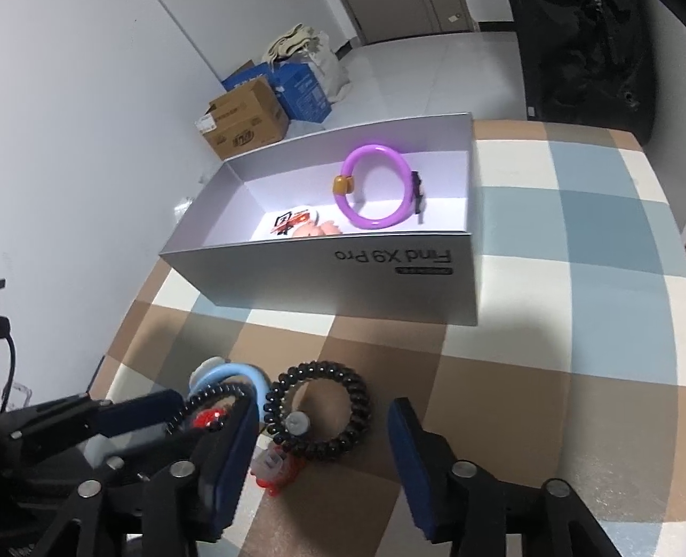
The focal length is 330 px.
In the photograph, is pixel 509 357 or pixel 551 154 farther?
pixel 551 154

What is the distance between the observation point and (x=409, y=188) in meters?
0.191

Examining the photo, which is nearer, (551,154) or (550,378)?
(550,378)

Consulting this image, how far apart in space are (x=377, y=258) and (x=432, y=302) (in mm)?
35

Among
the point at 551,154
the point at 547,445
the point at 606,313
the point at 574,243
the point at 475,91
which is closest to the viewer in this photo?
the point at 547,445

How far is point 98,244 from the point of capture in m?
0.805

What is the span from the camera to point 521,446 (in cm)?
10.8

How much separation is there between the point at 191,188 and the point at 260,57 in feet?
2.652

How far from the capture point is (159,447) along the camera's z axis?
0.359 ft

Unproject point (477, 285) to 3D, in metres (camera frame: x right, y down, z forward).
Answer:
(0.055, 0.002, 0.128)

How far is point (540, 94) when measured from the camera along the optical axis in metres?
0.360

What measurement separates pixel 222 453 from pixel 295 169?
196mm

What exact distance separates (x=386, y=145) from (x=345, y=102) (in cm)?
142.5

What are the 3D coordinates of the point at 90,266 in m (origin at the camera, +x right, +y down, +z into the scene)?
(-0.760, -0.062, 0.784)

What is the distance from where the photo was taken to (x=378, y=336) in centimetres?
16.6

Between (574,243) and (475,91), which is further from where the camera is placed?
(475,91)

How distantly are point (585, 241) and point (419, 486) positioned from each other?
0.162 metres

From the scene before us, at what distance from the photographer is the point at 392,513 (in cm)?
11.0

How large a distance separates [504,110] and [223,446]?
4.175ft

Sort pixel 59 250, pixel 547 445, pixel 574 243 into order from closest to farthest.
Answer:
pixel 547 445 < pixel 574 243 < pixel 59 250

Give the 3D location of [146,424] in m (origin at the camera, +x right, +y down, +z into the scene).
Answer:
(-0.111, 0.080, 0.148)

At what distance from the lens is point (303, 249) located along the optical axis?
139 millimetres

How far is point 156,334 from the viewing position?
0.238m
